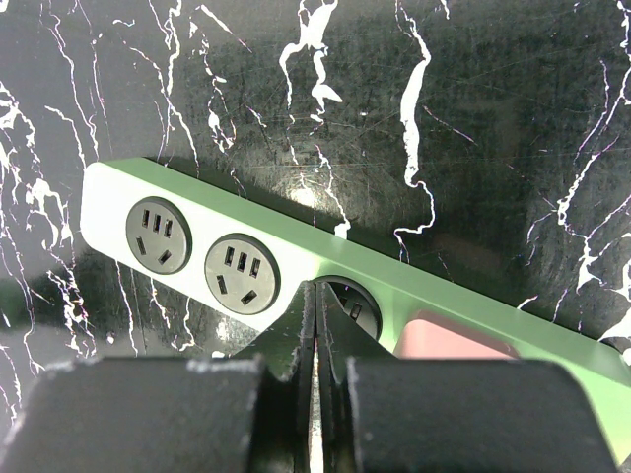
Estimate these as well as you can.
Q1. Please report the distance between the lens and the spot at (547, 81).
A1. 0.136 m

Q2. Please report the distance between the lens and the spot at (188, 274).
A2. 0.176 m

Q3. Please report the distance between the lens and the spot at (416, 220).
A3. 0.164 m

